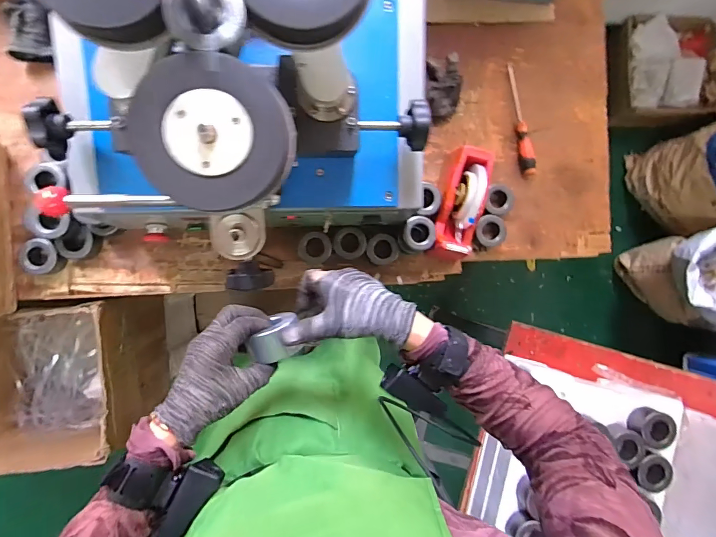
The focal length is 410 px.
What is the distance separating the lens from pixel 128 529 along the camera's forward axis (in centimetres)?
35.0

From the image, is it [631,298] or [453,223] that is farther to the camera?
[631,298]

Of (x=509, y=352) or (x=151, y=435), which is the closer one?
(x=151, y=435)

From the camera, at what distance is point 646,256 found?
1.423m

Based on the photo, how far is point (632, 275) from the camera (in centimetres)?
143.8

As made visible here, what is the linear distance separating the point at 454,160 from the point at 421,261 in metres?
0.196

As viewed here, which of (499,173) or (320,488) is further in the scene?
(499,173)

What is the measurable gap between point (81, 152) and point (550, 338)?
82.7 cm

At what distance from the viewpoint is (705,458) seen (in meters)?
0.678

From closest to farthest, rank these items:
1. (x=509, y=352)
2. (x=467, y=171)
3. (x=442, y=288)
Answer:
(x=467, y=171) → (x=509, y=352) → (x=442, y=288)

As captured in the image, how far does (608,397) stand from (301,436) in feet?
1.829

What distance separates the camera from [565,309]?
1469mm

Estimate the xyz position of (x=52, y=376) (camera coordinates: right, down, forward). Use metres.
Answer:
(-0.671, 0.238, 0.894)

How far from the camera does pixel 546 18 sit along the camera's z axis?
82.2cm

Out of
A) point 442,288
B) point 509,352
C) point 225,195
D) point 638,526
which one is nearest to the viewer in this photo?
point 638,526

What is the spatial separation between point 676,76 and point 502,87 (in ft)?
3.097

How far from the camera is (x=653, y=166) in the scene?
4.507 ft

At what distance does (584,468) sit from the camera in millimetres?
336

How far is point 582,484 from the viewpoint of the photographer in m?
0.321

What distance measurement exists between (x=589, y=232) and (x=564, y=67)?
33.9cm

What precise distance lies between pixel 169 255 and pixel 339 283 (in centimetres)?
44.8

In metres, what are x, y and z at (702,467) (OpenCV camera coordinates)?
(0.576, 0.332, 0.680)

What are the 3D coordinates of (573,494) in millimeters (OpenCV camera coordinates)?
(165, 174, 313)
